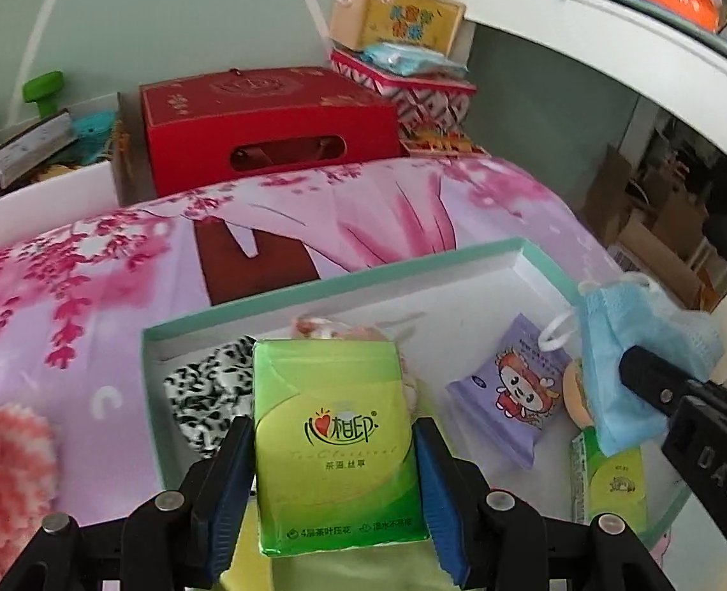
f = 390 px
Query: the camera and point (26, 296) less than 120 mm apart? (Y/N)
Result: N
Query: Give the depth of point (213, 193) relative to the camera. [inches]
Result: Depth: 13 in.
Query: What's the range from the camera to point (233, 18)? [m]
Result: 0.51 m.
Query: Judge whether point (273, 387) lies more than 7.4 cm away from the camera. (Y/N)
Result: Y
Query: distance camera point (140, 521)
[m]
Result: Looks like 0.06 m.
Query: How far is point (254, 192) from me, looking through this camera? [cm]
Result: About 35 cm from the camera.
